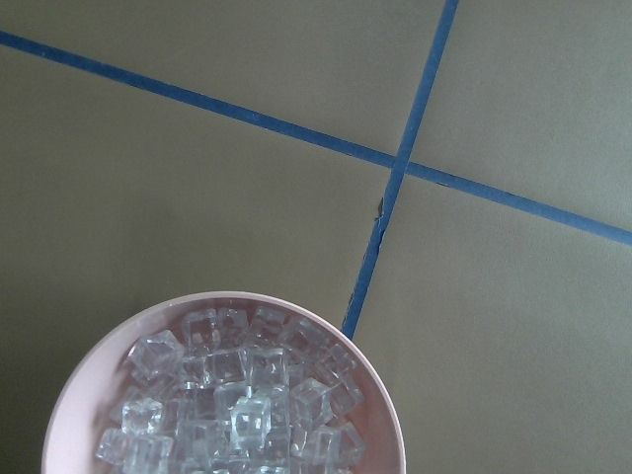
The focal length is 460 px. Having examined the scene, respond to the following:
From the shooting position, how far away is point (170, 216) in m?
0.355

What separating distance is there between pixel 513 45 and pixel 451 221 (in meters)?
0.149

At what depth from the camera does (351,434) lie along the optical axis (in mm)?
306

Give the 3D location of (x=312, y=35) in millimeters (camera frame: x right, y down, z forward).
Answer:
(-4, -158, 360)

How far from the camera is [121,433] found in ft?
0.962

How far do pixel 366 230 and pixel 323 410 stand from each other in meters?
0.137

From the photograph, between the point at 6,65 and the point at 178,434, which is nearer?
the point at 178,434

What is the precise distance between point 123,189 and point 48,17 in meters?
0.148

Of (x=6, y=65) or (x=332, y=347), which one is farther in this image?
(x=6, y=65)

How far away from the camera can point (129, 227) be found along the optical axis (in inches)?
13.93

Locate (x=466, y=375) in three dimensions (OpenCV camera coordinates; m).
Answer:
(0.116, 0.109, 0.356)

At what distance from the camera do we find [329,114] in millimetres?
358

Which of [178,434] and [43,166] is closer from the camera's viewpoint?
[178,434]

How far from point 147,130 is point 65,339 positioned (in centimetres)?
17.3

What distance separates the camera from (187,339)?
0.299 meters

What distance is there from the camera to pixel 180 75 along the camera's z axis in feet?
1.171

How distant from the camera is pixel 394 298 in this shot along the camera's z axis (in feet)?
1.169

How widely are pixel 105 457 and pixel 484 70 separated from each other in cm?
39.0

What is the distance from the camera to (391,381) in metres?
0.355

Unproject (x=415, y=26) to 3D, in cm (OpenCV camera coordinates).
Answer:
(7.8, -16.6, 36.1)

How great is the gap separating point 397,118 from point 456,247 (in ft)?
0.367
